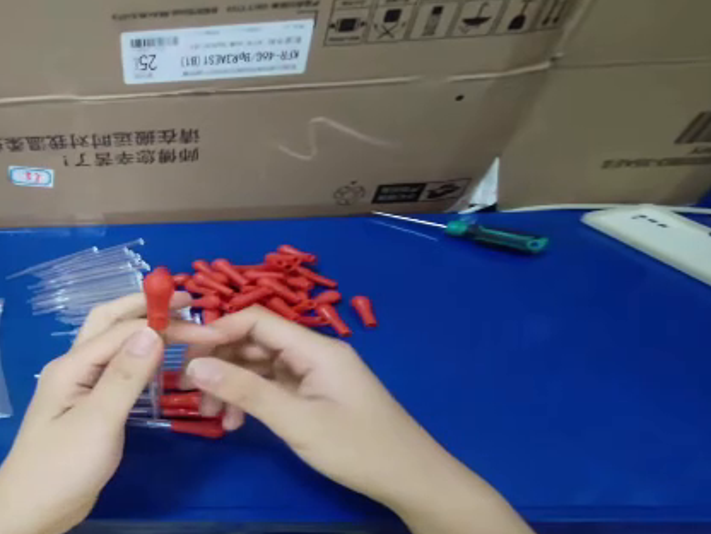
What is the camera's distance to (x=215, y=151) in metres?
0.525

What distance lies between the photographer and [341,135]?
55.8cm

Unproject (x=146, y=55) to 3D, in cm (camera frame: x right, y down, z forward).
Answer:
(-15.6, -22.3, 43.0)

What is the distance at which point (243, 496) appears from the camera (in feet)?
1.385

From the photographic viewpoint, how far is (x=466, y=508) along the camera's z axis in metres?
0.264

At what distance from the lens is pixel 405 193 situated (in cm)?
64.9

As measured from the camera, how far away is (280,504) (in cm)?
43.0

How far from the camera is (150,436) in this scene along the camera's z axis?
41.4cm

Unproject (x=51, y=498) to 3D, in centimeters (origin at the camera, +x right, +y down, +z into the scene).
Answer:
(-12.3, 13.5, 20.2)

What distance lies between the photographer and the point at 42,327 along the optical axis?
38.2cm

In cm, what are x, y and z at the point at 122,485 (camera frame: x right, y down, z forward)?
(-17.0, 23.1, 39.1)

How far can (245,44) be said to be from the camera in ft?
1.487
